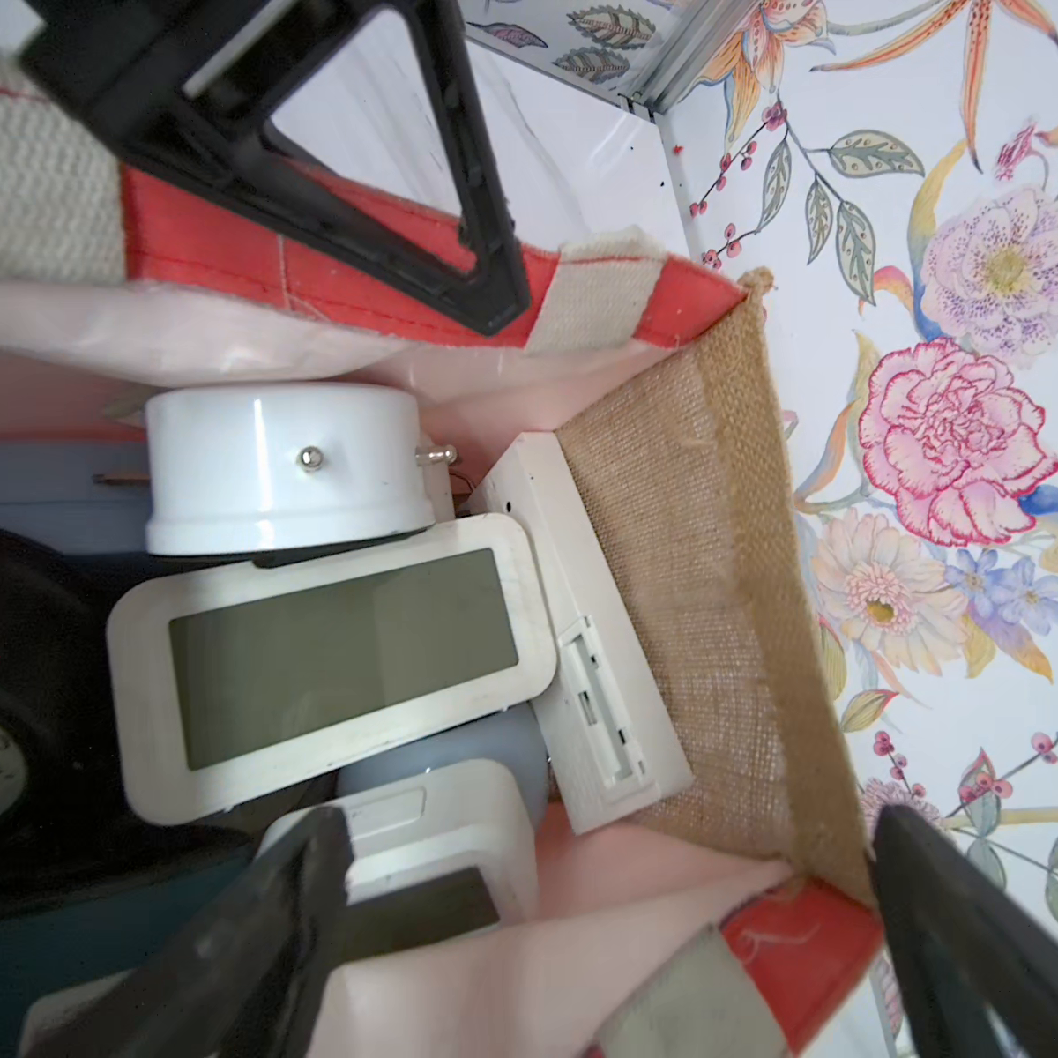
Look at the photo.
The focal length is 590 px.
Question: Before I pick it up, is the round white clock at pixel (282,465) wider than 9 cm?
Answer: no

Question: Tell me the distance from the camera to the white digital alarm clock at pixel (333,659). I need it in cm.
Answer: 20.0

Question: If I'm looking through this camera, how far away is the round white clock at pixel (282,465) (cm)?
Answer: 16.7

